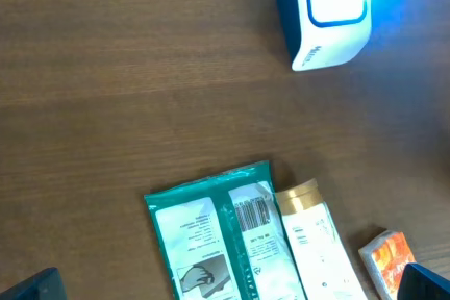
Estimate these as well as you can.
Prompt: Determine whether the barcode near (252, 213) is narrower than 2 centimetres. Return a boolean.
Response: False

Prompt: If I'm looking through this camera, how far away is the barcode near (252, 213)? In centimetres, please. A rough figure will do. Don't use digits.
Response: Thirty-seven centimetres

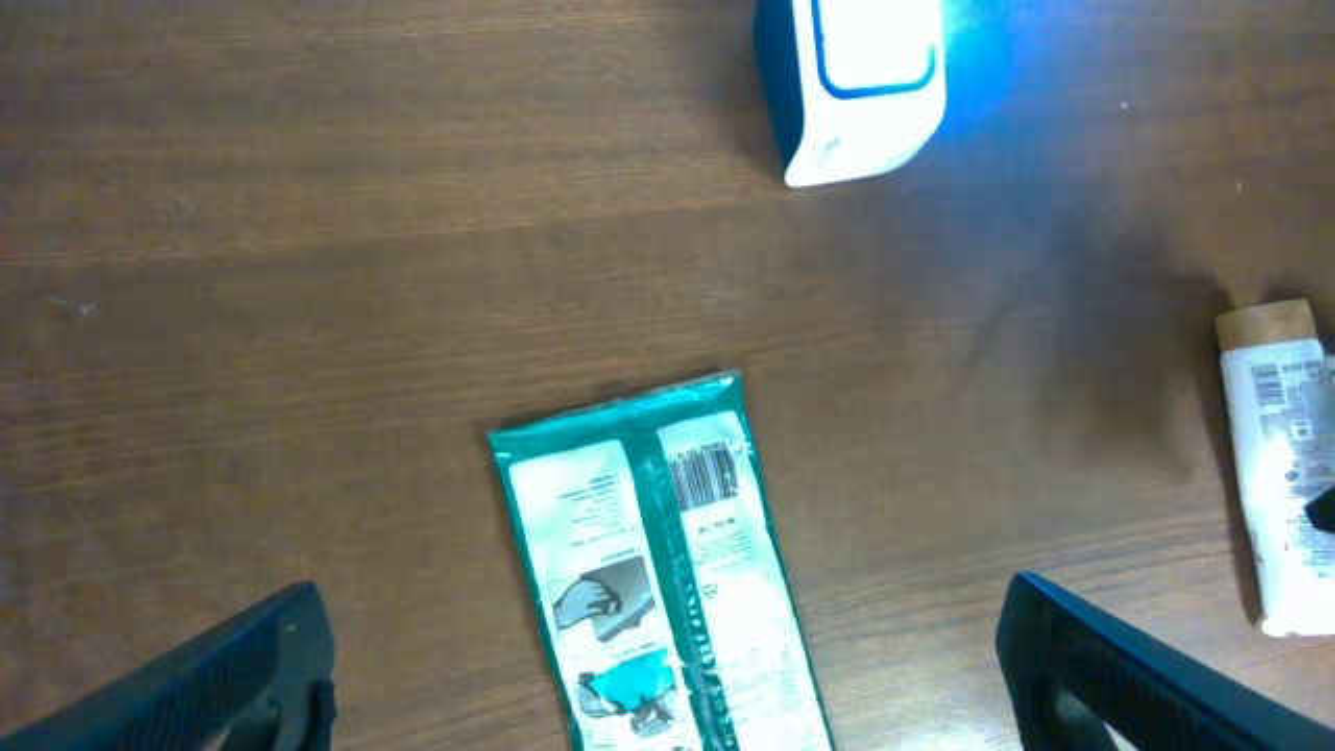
Prompt: If I'm looking through this camera, how far away is the barcode near (701, 466)? In centimetres, please. A rough figure will do. Don't use digits.
Response: Thirty-seven centimetres

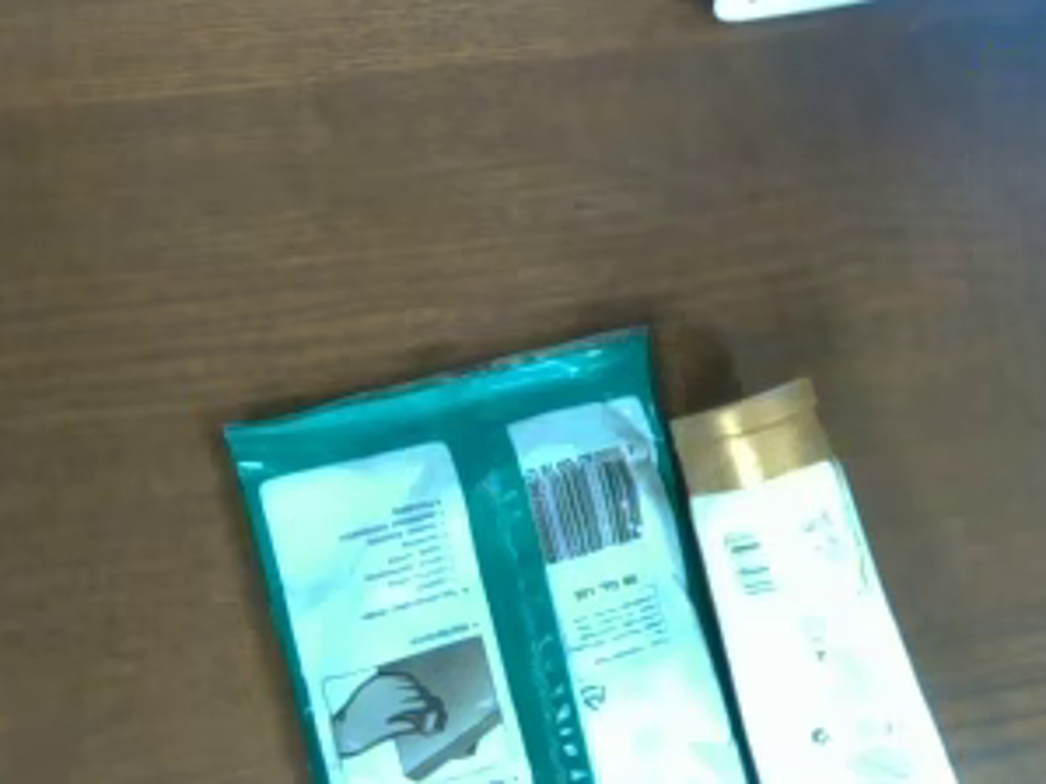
Prompt: If I'm looking through this camera, how far away is the pale green packet? In centimetres, please. A rough figure will do. Don't use digits.
Response: Thirty-six centimetres

